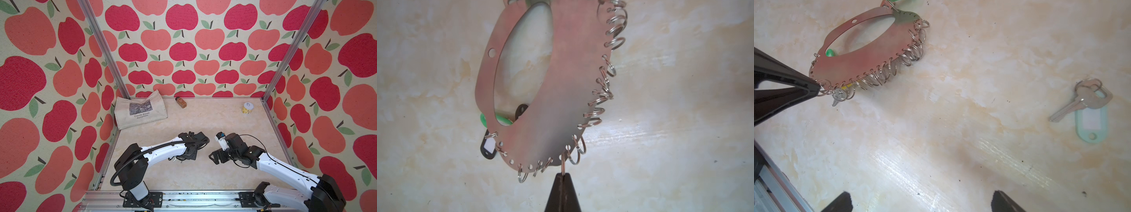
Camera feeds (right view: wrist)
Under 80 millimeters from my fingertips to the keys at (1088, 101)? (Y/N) N
